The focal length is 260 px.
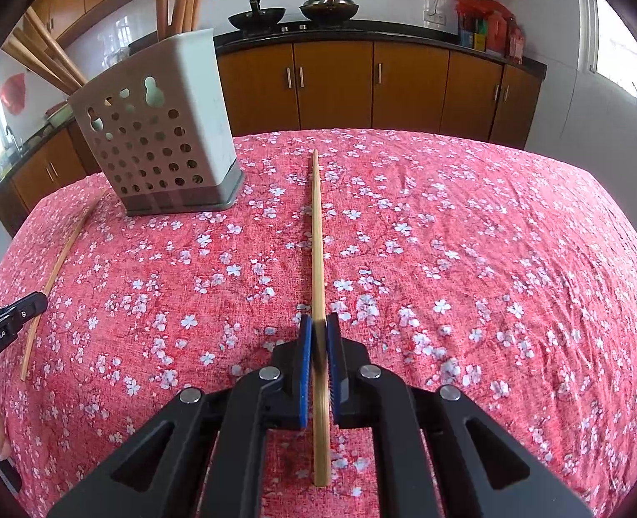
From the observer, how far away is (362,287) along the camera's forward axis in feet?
0.48

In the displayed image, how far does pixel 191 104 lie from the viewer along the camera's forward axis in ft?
0.42

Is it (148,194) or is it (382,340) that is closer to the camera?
(382,340)

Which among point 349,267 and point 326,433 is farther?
point 349,267

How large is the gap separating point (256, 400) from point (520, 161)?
1.326ft

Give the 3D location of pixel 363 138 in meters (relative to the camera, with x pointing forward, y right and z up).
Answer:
(0.275, 0.052, 0.141)

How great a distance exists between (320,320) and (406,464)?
0.296 feet

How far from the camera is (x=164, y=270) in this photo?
0.16 metres

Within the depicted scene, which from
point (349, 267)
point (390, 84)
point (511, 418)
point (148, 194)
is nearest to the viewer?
point (511, 418)

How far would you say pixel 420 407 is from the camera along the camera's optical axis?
67 millimetres

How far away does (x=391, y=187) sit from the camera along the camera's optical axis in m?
0.21

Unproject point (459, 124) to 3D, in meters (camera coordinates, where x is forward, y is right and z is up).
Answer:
(1.194, 0.824, 0.787)

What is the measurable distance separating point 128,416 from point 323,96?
135.3cm

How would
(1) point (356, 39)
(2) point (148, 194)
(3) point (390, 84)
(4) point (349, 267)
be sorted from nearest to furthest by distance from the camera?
(4) point (349, 267) → (2) point (148, 194) → (1) point (356, 39) → (3) point (390, 84)

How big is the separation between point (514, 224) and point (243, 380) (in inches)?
9.24

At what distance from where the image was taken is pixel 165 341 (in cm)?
12.6

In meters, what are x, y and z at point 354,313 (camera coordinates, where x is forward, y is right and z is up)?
(0.136, 0.019, -0.029)

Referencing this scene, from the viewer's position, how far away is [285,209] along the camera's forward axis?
196 mm

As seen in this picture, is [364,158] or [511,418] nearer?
[511,418]

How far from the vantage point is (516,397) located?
9.2 centimetres

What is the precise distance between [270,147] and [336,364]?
0.25 metres

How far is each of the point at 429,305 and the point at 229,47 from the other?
132.3cm

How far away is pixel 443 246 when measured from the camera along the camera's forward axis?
164mm
